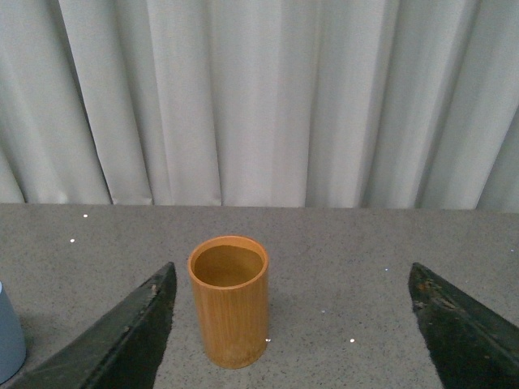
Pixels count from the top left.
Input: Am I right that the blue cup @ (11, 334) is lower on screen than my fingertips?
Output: yes
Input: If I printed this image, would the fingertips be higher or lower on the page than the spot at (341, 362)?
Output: higher
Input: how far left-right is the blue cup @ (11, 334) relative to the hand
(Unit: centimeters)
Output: left 28.2cm
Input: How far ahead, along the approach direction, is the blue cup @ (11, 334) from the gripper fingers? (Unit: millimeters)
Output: 153mm
